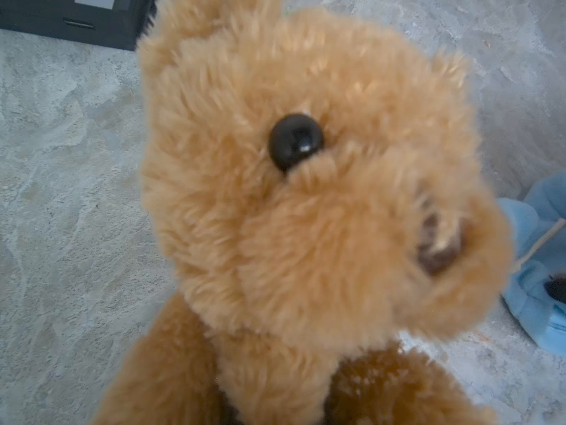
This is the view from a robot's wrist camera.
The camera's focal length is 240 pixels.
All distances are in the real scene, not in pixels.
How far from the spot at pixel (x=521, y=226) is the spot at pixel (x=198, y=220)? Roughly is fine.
About 28 cm
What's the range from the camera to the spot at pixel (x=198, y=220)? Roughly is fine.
About 6 cm
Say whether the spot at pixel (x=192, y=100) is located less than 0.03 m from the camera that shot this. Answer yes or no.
No
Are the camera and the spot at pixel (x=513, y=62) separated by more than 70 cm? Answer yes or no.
No
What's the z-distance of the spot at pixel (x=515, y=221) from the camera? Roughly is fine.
About 22 cm
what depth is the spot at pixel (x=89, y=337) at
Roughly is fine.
About 17 cm
